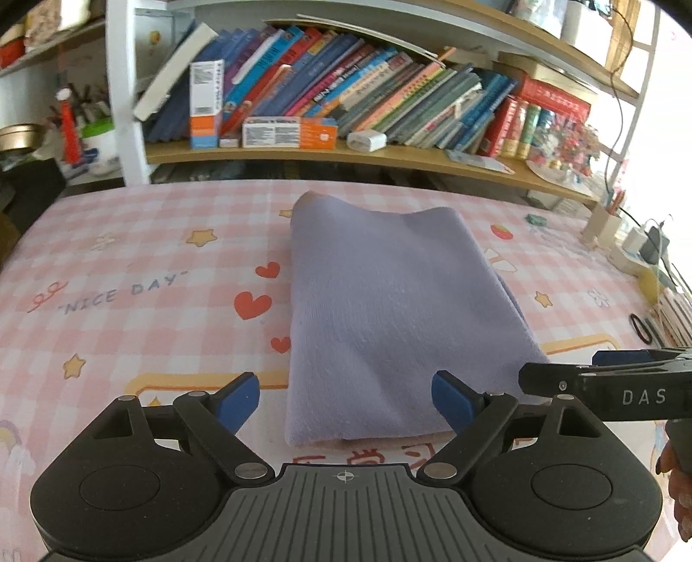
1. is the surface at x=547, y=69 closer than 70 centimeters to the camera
yep
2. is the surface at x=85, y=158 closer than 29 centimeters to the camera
nope
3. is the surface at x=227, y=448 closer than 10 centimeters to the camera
yep
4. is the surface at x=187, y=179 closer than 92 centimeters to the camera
yep
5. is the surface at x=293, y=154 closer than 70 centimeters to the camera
yep
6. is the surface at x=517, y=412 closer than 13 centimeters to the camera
yep
